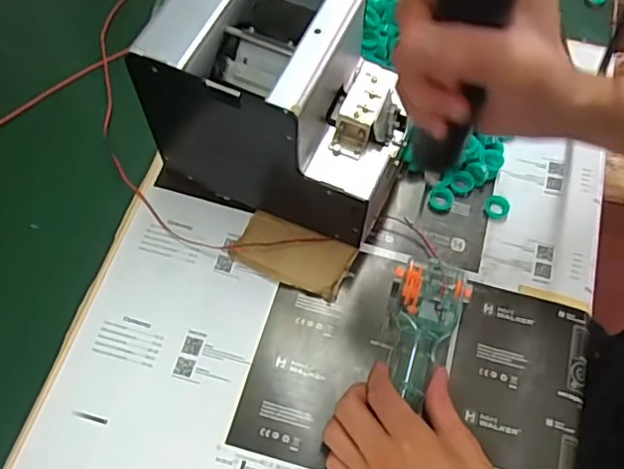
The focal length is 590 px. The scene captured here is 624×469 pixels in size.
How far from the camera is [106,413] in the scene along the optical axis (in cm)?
42.7

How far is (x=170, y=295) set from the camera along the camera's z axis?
0.471 m

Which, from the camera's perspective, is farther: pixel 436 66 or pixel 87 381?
pixel 87 381

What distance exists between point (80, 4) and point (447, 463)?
0.978 meters

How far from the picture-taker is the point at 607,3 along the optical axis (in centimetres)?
64.2

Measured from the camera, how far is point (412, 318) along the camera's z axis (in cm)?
44.4

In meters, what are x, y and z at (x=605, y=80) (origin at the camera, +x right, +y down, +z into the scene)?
(0.174, -0.090, 0.348)

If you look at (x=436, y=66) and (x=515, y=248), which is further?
(x=515, y=248)

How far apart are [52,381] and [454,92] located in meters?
0.363

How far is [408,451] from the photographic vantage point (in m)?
0.356

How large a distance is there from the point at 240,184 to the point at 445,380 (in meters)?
0.238

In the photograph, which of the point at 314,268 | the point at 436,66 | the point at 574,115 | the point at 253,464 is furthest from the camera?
the point at 314,268

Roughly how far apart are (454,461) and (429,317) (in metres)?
0.119

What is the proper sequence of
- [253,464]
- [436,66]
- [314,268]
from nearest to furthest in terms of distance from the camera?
[436,66], [253,464], [314,268]

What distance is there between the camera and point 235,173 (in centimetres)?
51.0

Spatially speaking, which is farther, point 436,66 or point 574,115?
point 574,115

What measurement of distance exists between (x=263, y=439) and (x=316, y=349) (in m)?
0.080

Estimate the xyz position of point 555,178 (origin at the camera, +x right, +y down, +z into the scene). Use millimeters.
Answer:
(222, -51, 533)

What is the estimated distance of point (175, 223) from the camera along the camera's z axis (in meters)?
0.504

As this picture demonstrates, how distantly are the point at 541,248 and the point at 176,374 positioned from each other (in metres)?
0.321

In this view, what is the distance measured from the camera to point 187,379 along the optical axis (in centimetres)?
44.3

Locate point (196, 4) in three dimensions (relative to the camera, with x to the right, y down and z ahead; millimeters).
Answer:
(-76, -152, 405)

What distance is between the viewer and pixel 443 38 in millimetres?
273
